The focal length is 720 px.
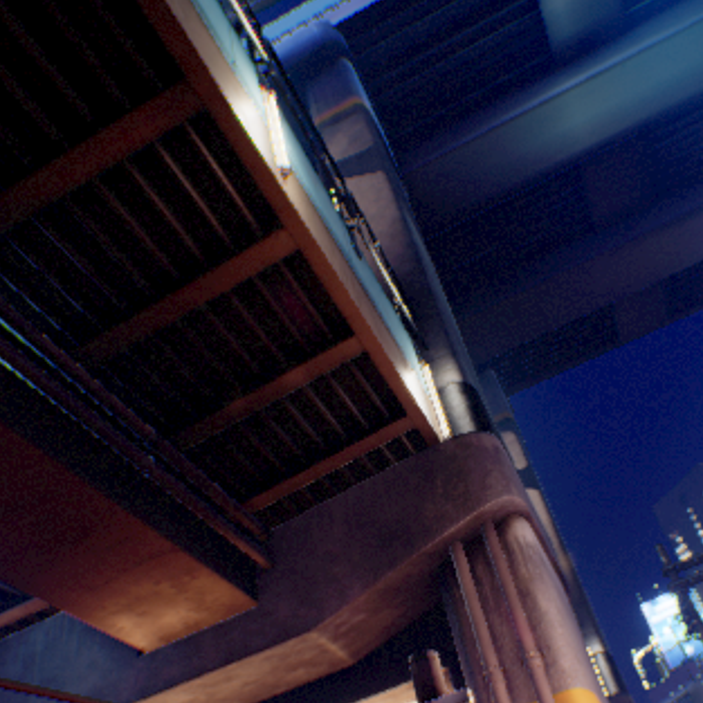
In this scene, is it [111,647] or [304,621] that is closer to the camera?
[304,621]

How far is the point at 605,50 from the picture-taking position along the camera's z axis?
24.4 m

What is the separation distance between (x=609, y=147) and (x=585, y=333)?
9.84m

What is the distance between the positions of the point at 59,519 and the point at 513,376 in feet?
91.4

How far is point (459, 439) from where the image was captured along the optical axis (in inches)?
432

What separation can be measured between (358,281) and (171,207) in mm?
2803

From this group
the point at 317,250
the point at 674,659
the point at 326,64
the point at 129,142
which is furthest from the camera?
the point at 674,659

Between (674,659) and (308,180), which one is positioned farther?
(674,659)

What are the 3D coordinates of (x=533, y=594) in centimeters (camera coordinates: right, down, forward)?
(251, 332, 924)

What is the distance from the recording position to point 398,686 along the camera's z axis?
33.4 feet

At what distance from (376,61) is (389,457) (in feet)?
54.9

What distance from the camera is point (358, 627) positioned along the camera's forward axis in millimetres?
10293

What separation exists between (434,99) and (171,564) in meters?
19.7

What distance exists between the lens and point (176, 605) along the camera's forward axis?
10.4 m

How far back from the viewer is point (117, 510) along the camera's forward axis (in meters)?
8.87

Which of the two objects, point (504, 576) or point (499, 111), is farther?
point (499, 111)

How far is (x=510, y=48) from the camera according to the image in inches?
975

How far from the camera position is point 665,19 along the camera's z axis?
24037mm

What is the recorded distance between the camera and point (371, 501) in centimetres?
1091

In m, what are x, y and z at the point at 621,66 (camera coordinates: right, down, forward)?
(8.53, -8.63, 23.76)

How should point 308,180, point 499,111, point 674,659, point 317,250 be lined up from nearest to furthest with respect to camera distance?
point 317,250, point 308,180, point 499,111, point 674,659

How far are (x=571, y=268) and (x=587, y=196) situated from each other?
262 cm

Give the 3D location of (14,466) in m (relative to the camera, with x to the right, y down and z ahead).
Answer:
(-3.63, 1.32, 8.16)
